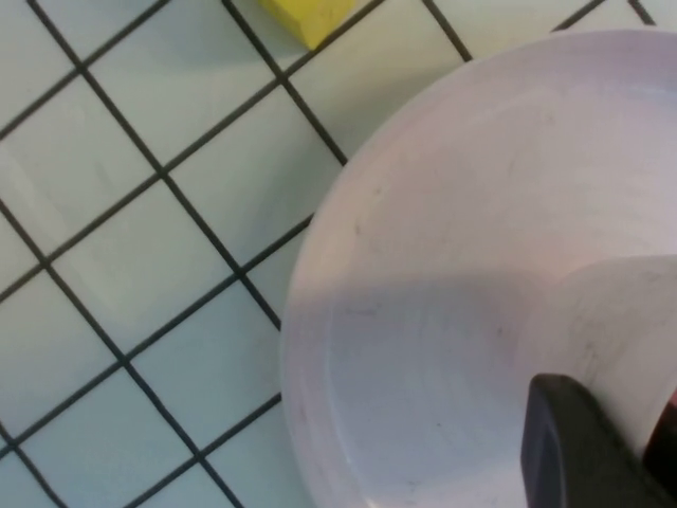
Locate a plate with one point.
(423, 316)
